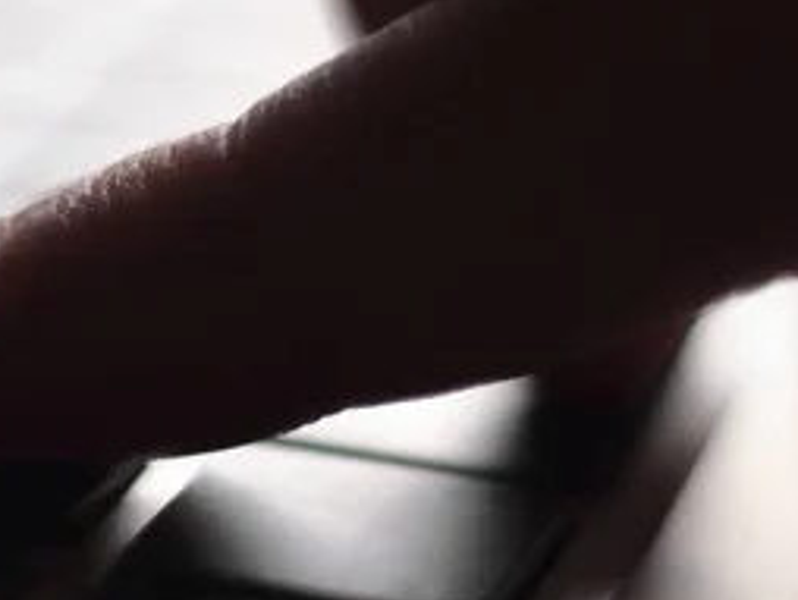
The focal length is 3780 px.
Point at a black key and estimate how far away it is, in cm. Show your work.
Location: (356, 535)
Endpoints: (152, 523), (557, 548)
Apparent size = sqrt((557 - 152)^2 + (548 - 523)^2) = 406 px
True size: about 1.5 cm
Distance = focal length * true size / apparent size = 3780 * 1.5 / 406 = 14.0 cm
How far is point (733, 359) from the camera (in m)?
0.16
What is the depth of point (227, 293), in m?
0.15
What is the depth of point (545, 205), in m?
0.14
